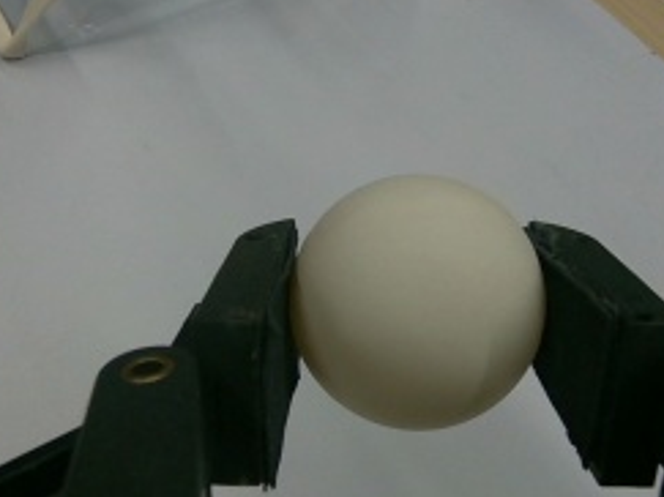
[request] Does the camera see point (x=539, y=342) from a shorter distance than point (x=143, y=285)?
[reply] yes
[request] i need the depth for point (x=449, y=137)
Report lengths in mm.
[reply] 287 mm
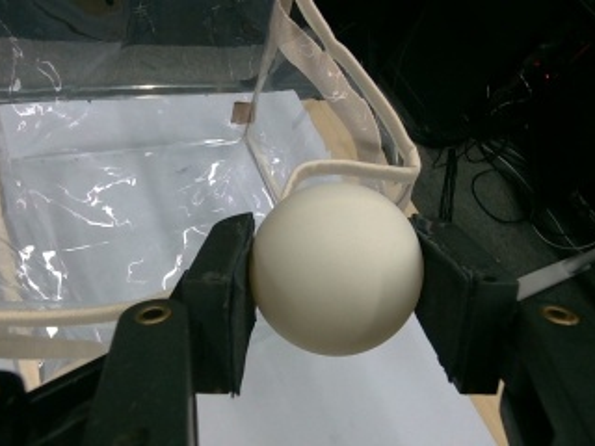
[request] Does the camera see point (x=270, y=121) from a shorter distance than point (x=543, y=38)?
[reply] yes
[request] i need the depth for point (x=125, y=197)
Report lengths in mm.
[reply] 370 mm
